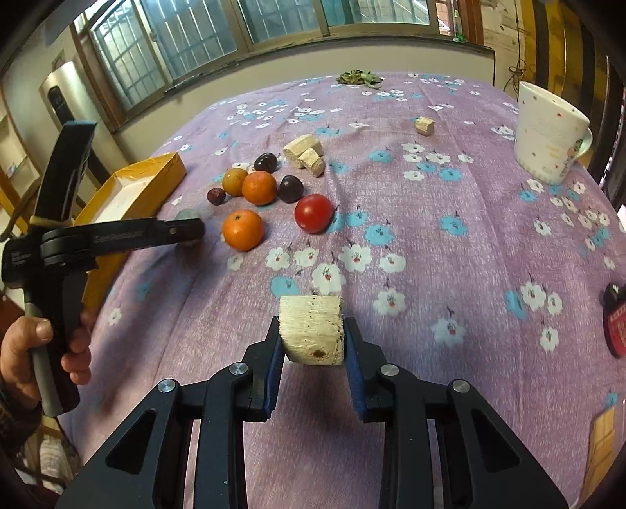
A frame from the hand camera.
The spot at column 169, row 87: how much farther than the spot at column 313, row 226? Answer in millimeters. -> roughly 967 millimetres
The spot at column 440, row 289 vs the spot at column 368, row 215, which is nearer the lens? -> the spot at column 440, row 289
Quick one: the spot at column 478, row 400 nearer the lens than the spot at column 274, row 59? (yes/no) -> yes
What distance is the spot at column 206, row 91 from the camera at? Answer in millimeters. -> roughly 1116 millimetres
